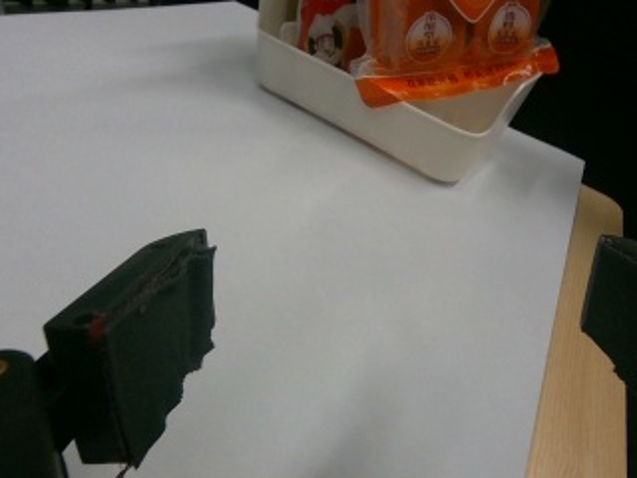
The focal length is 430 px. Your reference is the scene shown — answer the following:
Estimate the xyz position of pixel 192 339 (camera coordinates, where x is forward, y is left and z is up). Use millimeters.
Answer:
(83, 23, -19)

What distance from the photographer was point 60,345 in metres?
0.059

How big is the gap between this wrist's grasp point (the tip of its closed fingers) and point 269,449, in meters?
0.095

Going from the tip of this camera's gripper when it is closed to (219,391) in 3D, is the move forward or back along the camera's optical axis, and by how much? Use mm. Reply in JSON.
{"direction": "forward", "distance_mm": 64}

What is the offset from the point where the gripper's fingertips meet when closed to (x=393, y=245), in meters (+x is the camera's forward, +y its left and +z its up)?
(0.160, -0.028, 0.003)

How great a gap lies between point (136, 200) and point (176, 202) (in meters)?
0.021

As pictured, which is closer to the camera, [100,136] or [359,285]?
[359,285]

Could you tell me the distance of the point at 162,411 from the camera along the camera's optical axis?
72mm

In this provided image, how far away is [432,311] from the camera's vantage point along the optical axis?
235 millimetres

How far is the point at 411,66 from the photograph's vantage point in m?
0.315

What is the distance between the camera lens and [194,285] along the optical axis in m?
0.083

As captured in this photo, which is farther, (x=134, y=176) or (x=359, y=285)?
(x=134, y=176)

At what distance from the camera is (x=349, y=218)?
285 mm

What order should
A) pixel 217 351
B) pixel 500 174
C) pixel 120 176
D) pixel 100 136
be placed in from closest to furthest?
pixel 217 351, pixel 120 176, pixel 100 136, pixel 500 174

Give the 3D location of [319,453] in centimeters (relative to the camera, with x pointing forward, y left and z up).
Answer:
(16.5, -0.1, -8.2)

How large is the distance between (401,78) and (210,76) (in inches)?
7.14

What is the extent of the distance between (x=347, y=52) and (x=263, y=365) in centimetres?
28.1

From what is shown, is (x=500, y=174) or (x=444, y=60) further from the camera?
(x=500, y=174)

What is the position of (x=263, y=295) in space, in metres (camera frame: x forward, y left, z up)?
(0.219, 0.027, -0.028)

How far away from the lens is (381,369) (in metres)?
0.200

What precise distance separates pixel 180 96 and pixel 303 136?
0.340ft

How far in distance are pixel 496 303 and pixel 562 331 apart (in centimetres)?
6.0

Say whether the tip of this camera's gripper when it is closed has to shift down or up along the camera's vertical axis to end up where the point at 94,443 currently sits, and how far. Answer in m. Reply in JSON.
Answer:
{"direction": "down", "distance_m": 0.021}

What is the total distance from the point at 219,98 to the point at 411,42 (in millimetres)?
166

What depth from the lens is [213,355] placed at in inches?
7.40

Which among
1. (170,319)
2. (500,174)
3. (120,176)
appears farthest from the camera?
(500,174)

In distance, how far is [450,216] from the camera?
0.315 m
